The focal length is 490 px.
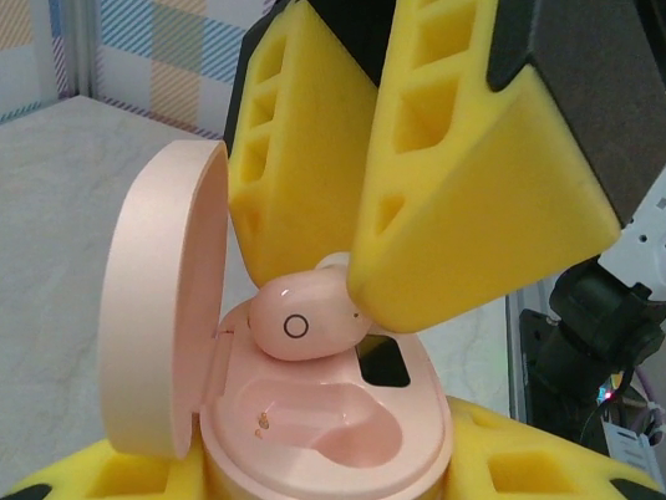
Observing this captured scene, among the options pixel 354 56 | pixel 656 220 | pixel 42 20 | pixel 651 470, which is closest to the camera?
pixel 354 56

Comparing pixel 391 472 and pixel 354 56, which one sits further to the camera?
pixel 354 56

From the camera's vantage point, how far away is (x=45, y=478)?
0.202ft

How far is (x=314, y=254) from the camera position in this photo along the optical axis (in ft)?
0.318

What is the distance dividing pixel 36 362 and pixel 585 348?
0.467 meters

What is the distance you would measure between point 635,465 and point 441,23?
19.78 inches

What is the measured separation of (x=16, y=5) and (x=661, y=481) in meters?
0.932

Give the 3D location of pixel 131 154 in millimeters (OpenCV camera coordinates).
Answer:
(-279, -132, 668)

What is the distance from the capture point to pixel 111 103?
83.8cm

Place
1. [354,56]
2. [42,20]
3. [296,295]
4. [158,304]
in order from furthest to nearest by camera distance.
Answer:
[42,20] > [354,56] > [296,295] > [158,304]

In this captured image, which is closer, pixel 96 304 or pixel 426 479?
pixel 426 479

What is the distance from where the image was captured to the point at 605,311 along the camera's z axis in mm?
402

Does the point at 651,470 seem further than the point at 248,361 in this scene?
Yes

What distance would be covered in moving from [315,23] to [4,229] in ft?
1.698

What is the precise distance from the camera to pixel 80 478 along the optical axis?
62 mm

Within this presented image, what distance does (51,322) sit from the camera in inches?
16.29

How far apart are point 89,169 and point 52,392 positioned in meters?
0.343

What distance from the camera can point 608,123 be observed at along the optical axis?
64mm

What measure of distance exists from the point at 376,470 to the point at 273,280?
1.37 inches

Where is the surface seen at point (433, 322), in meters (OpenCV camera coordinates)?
(0.015, 0.011, 0.074)

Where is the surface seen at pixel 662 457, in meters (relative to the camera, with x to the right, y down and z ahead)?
(0.305, 0.191, 0.454)

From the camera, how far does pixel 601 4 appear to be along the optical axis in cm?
6.3

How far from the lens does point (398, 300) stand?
0.069m
